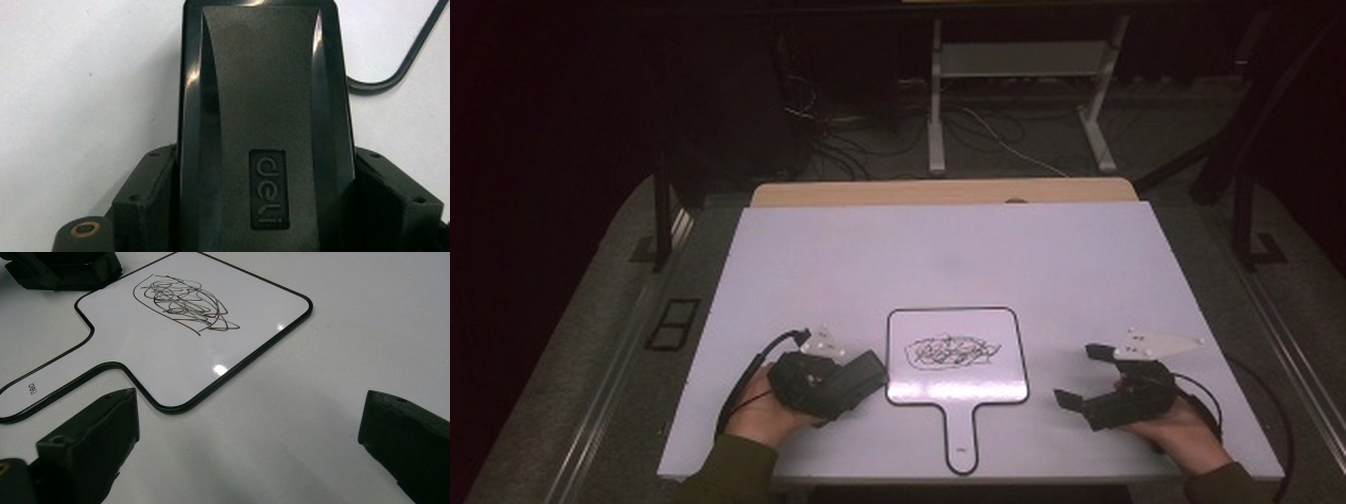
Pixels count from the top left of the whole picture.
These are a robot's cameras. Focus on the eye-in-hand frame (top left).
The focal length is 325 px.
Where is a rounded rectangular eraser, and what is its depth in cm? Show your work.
Position in the image: (264, 156)
Edges: (179, 161), (352, 161)
Size in pixels = 352 - 179 = 173 px
Actual size ≈ 4.3 cm
Distance = focal length × actual size / size in pixels = 325 × 4.3 / 173 = 8.1 cm
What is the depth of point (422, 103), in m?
0.132
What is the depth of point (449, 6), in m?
0.146
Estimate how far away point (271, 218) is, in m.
0.076
